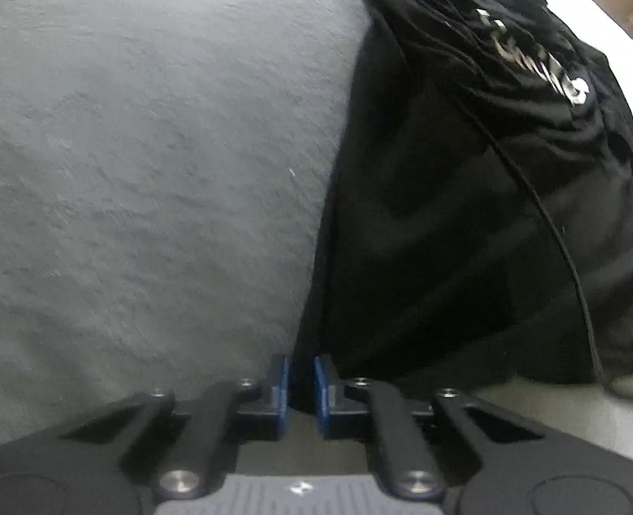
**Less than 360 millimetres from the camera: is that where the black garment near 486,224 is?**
yes

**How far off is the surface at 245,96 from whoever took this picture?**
The depth is 191 millimetres.

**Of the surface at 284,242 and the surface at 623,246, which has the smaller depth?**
The surface at 284,242 is the nearer one.

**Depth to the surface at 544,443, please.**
The surface at 544,443 sits about 67 millimetres away.

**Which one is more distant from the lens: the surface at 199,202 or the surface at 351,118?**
The surface at 351,118, it's more distant.

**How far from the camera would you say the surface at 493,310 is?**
192 millimetres, roughly.

